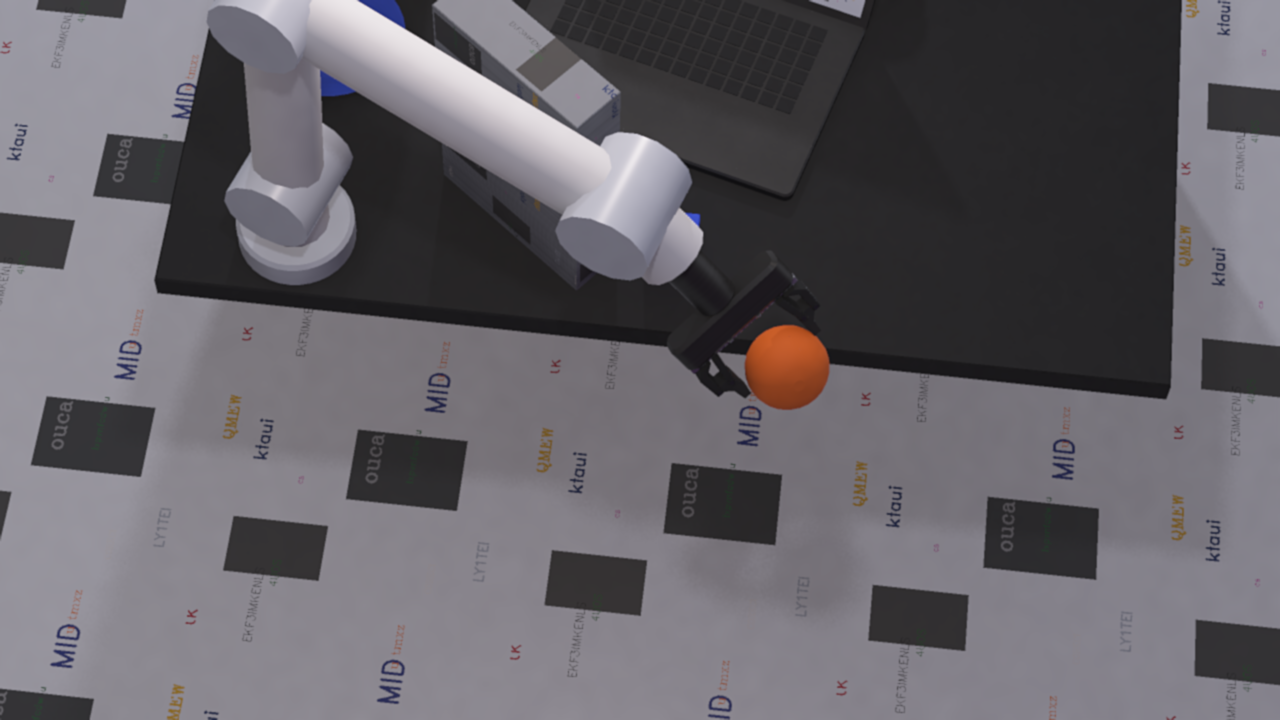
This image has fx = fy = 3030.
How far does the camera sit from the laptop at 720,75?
That's 3.08 meters.
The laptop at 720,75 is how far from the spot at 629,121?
Somewhere around 0.11 meters.
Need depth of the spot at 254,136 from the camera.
Close to 2.79 meters.
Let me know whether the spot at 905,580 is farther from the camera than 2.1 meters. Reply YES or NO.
YES
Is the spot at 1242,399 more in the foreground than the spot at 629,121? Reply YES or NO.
NO
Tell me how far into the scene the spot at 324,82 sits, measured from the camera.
Approximately 3.07 meters.
